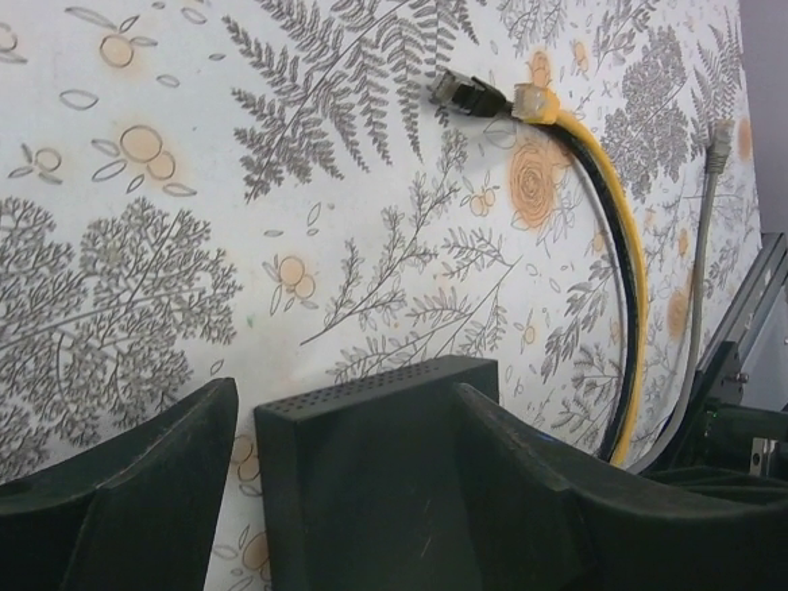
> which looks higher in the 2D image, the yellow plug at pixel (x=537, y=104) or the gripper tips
the yellow plug at pixel (x=537, y=104)
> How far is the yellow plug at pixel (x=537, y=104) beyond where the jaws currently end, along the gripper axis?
16.3 cm
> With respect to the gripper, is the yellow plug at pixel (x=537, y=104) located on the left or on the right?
right
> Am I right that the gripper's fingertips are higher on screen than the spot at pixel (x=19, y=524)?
yes
